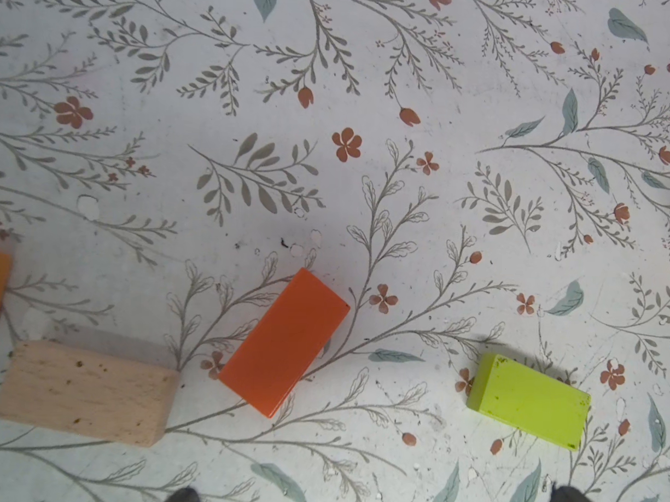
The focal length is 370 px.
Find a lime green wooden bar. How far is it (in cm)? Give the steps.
Position in the image: (528, 400)
Edges: (474, 377), (585, 423)
Size in the image = √((585 - 474)² + (423 - 377)²) = 120 px
Physical size ≈ 6.4 cm
Distance from the camera = focal length · physical size / size in the image = 370 · 6.4 / 120 = 19.7 cm
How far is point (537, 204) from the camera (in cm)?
21.9
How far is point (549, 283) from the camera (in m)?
0.216
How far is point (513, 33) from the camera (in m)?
0.226
